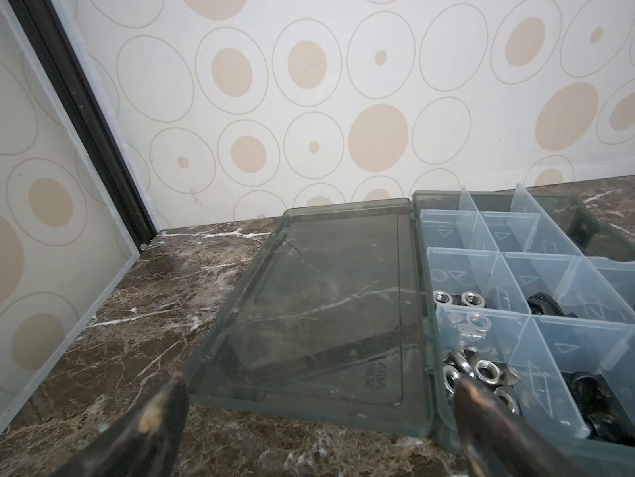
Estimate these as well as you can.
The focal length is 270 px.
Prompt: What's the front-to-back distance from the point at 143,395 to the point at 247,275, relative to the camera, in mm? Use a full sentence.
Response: From the viewpoint, the point at 247,275 is farther than the point at 143,395 by approximately 106 millimetres.

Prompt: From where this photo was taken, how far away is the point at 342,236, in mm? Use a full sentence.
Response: From the lens, the point at 342,236 is about 400 millimetres away.

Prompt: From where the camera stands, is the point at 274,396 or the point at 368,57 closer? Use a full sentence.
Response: In the comparison between the point at 274,396 and the point at 368,57, the closer to the camera is the point at 274,396.

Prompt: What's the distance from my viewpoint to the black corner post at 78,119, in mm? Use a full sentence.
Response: The distance from the camera to the black corner post at 78,119 comes out to 381 millimetres.

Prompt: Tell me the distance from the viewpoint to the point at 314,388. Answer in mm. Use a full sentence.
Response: From the viewpoint of this photo, the point at 314,388 is 222 millimetres away.

